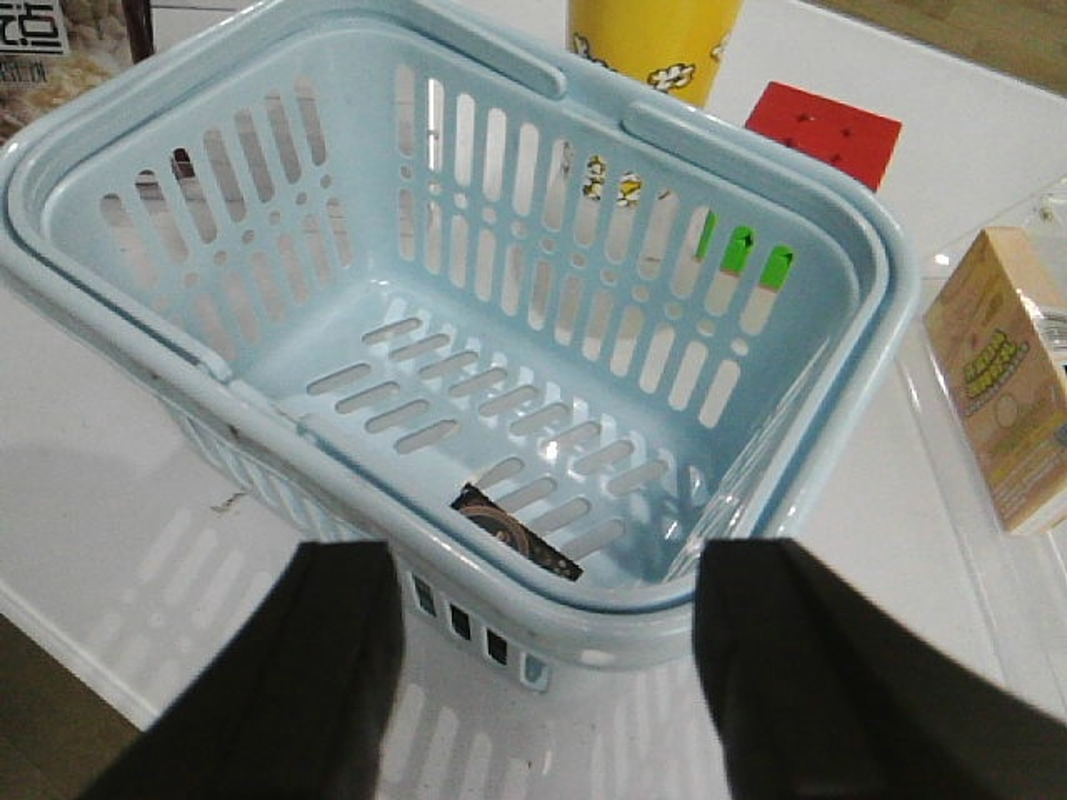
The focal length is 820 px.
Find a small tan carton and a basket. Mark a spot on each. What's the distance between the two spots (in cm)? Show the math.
Small tan carton: at (997, 315), depth ~ 46.2 cm
Basket: at (409, 254), depth ~ 50.5 cm
Offset in the image plane ~ 33.8 cm
Depth offset = 50.5 - 46.2 = 4.3 cm
Distance = sqrt(offset in the image plane**2 + depth offset**2) = sqrt(33.8**2 + 4.3**2) = 34.1 cm
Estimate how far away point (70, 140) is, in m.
0.321
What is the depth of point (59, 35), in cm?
49.7
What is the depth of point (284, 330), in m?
0.479
